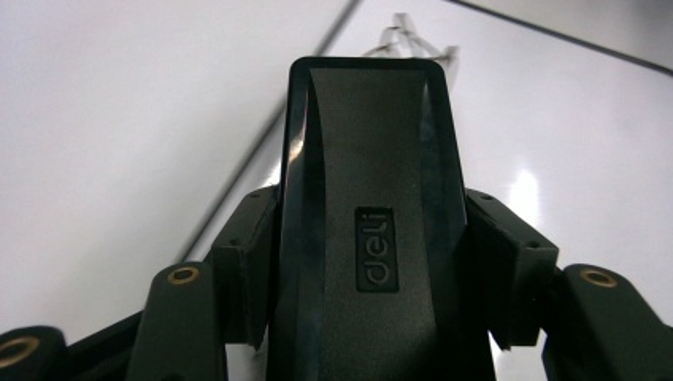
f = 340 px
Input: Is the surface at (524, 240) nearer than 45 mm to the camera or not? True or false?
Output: false
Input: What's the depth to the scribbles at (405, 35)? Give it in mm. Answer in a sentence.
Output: It's 160 mm away.
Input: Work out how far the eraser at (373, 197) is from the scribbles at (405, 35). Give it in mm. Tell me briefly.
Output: Just about 112 mm.
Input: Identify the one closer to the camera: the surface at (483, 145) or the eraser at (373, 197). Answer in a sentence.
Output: The eraser at (373, 197) is the nearer one.
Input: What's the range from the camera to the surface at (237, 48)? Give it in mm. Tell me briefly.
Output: About 158 mm.
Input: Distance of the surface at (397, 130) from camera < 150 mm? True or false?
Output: true
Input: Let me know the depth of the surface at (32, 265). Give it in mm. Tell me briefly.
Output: Roughly 113 mm.
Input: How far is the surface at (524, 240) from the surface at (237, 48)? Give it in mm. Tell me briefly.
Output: approx 145 mm
